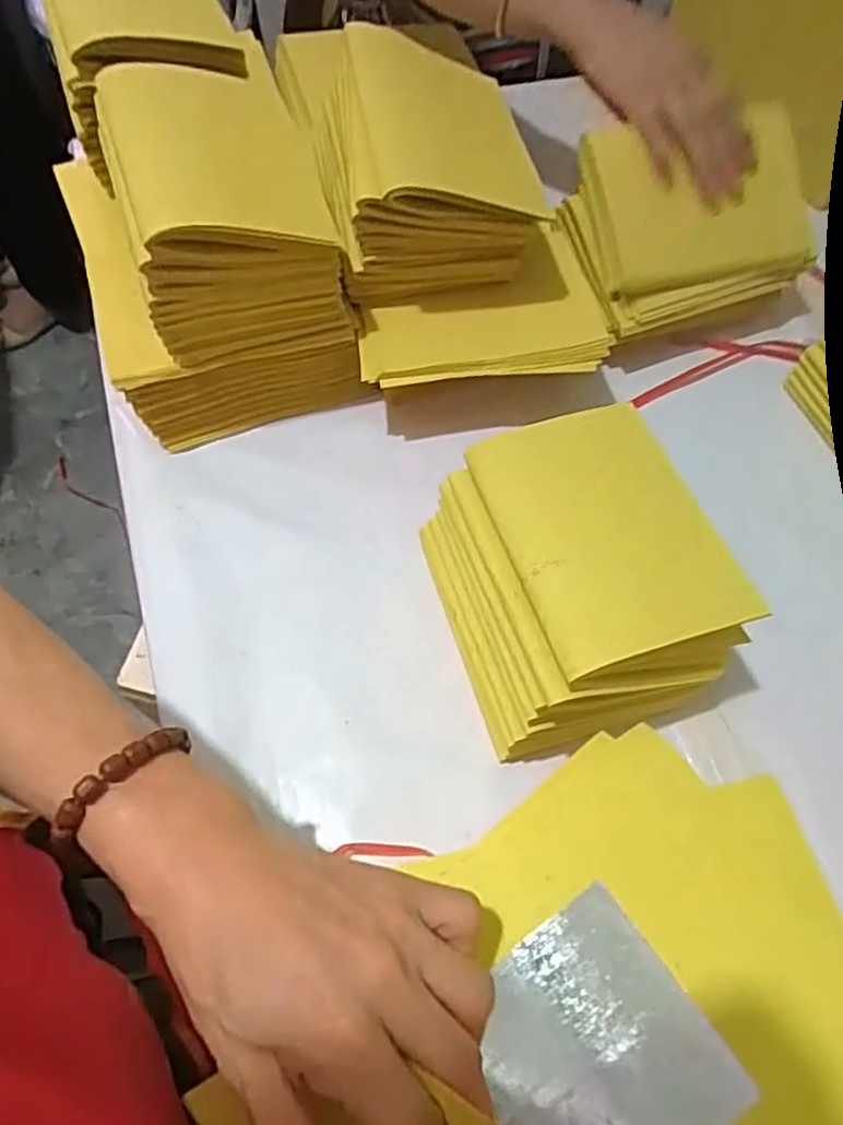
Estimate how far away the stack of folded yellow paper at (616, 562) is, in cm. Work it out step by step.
Opposite edges: (537, 423), (646, 720)
Actual size ~ 17.6 cm
Size in pixels = sqrt((646 - 537)**2 + (720 - 423)**2) = 316 px
Focal length ~ 750 px
Distance = focal length * actual size / size in pixels = 750 * 17.6 / 316 = 41.8 cm
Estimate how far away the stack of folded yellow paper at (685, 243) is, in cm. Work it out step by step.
Opposite edges: (564, 226), (799, 163)
Actual size ~ 18.2 cm
Size in pixels = sqrt((799 - 564)**2 + (226 - 163)**2) = 243 px
Distance = focal length * actual size / size in pixels = 750 * 18.2 / 243 = 56.2 cm
